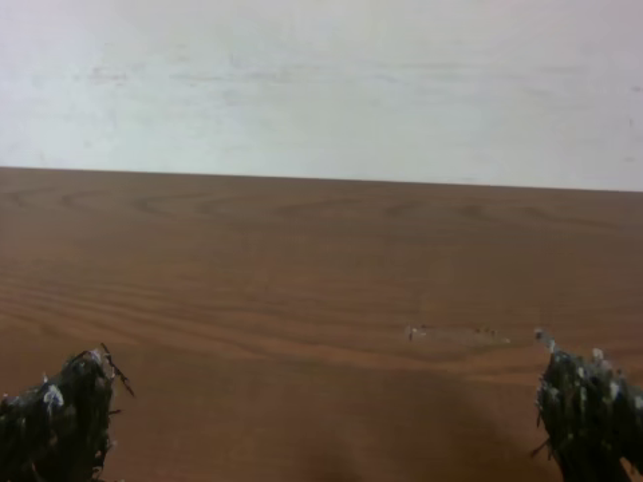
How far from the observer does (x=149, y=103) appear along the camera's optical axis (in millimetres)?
605

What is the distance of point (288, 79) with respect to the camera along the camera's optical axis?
0.562m

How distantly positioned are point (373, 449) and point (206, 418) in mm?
110

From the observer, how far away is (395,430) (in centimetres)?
27.6

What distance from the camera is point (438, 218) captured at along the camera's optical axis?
517mm

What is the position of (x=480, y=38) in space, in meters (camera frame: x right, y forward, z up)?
(0.185, 0.507, 0.237)

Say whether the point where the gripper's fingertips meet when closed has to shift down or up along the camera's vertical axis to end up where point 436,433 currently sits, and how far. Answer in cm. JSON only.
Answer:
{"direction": "down", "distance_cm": 8.7}

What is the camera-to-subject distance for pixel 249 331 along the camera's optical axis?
0.357 m

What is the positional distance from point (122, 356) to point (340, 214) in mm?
292

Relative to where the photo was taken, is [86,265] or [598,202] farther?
[598,202]

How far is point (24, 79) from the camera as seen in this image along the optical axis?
61.6cm

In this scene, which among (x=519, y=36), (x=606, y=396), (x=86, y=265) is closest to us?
(x=606, y=396)

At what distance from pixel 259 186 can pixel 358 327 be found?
310 millimetres

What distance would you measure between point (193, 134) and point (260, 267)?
0.281 m

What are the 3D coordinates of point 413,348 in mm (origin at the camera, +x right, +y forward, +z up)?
(71, 338, -83)

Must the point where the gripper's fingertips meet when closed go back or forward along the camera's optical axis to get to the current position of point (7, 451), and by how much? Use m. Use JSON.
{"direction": "back", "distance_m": 0.027}

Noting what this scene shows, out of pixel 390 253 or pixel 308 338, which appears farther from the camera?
pixel 390 253

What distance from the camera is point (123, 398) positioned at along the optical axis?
0.300 meters

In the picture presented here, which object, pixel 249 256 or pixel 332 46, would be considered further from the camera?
pixel 332 46

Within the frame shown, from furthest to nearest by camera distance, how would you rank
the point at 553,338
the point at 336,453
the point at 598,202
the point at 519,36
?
the point at 598,202, the point at 519,36, the point at 553,338, the point at 336,453

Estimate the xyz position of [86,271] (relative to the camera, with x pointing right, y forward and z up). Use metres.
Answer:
(-0.239, 0.436, -0.031)

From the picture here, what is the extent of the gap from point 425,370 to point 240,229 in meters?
0.275

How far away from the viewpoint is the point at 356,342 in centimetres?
34.4

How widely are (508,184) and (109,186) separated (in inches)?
21.87

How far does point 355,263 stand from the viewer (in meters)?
0.441

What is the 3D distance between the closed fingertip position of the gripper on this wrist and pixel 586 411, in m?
0.052

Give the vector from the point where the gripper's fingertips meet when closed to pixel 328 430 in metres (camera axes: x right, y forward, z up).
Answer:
(0.006, 0.182, -0.086)
